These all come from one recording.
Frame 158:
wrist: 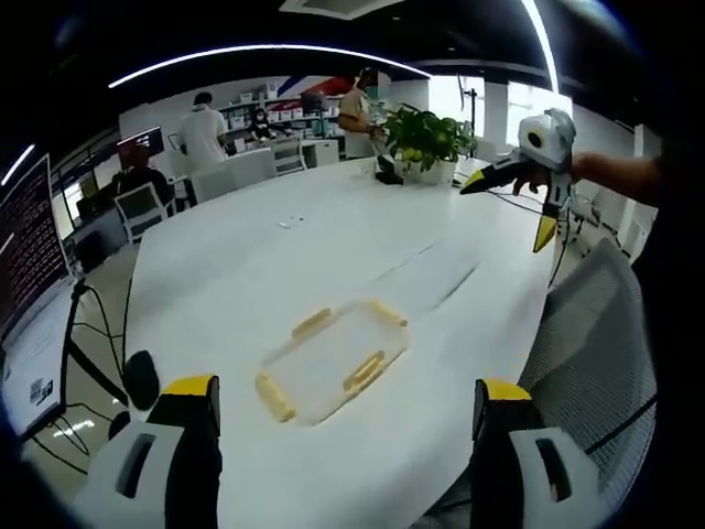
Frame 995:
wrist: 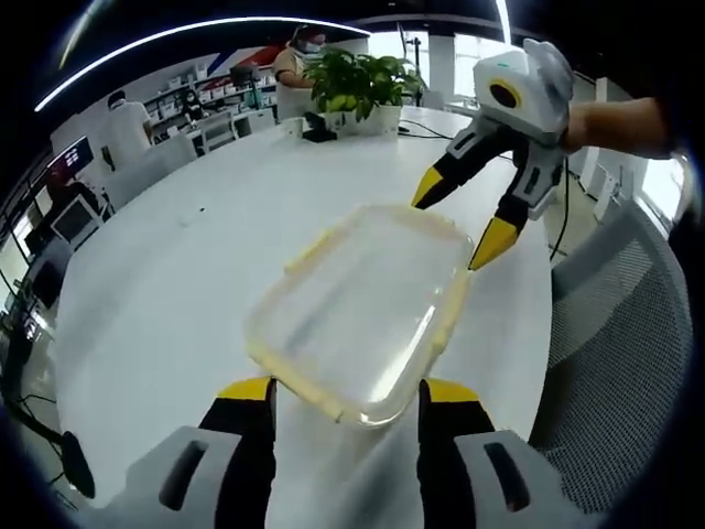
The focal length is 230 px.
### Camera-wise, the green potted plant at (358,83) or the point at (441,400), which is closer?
I'd say the point at (441,400).

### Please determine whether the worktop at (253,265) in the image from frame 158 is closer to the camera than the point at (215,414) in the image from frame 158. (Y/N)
N

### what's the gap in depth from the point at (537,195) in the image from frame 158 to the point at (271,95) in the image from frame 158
I'd say 140 inches.

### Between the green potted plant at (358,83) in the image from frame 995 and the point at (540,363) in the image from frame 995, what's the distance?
30 inches or so.

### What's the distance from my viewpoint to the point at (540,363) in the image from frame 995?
The point at (540,363) in the image from frame 995 sits about 6 inches away.

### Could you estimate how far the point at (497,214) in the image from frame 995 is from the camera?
Looks like 6 inches.

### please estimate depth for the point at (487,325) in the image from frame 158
Its depth is about 12 inches.

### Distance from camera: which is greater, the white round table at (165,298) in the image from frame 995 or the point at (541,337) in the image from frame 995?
The white round table at (165,298) in the image from frame 995, I'd say.

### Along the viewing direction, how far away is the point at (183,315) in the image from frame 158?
About 13 inches.

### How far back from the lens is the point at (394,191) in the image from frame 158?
Its depth is about 31 inches.

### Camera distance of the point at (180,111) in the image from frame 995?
Maybe 120 inches.

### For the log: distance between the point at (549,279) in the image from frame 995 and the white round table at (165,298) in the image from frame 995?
roughly 20 inches

